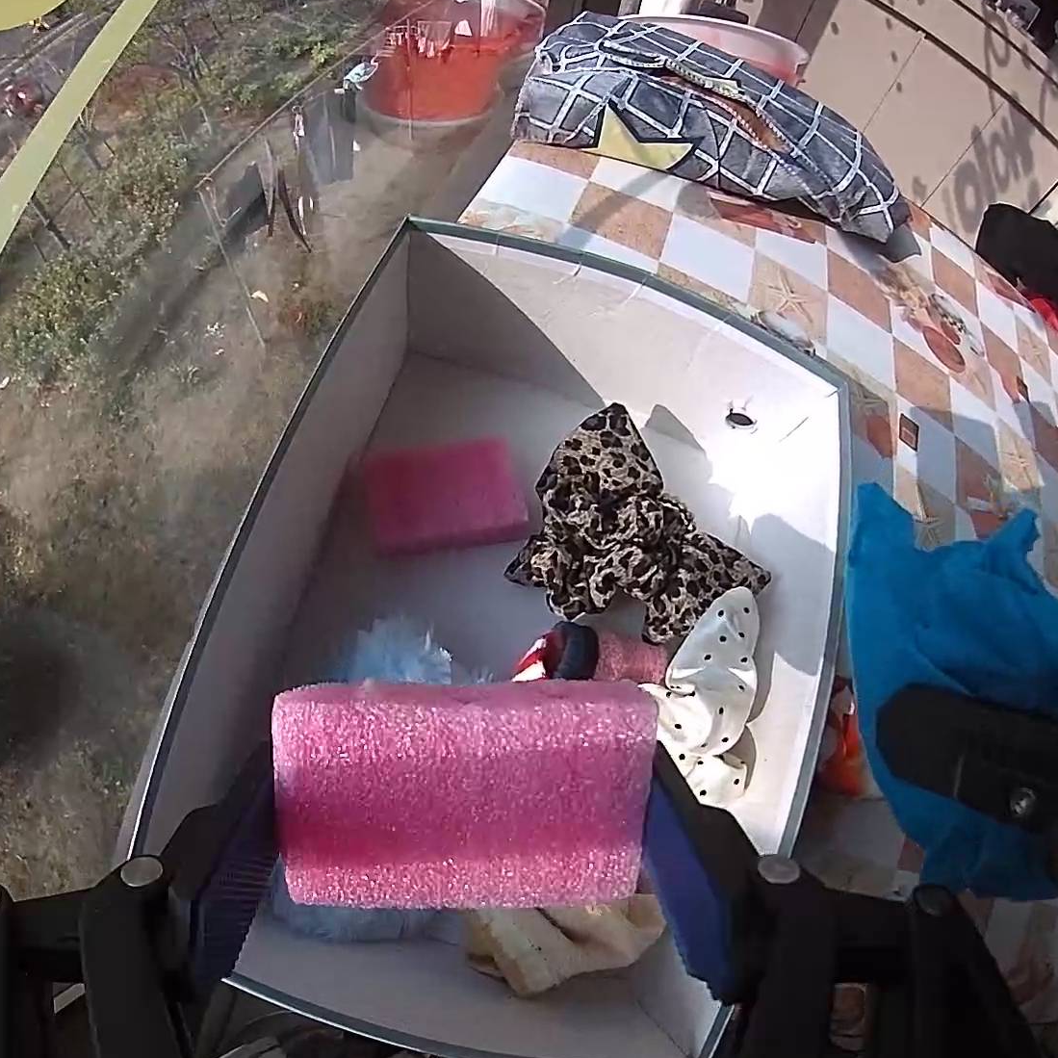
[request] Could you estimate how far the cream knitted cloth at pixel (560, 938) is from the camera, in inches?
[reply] Somewhere near 7.7in.
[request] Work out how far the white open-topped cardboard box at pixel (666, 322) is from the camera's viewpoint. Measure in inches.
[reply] 8.9in or so.
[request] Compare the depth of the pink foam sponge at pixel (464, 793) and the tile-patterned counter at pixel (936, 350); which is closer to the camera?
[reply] That would be the pink foam sponge.
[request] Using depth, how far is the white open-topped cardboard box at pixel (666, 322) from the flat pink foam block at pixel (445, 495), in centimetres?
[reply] About 12.8cm apart.
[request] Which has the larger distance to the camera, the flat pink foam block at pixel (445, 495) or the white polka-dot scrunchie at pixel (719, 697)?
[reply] The flat pink foam block is the more distant one.
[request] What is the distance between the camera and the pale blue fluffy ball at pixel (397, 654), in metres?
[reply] Depth: 0.223m.
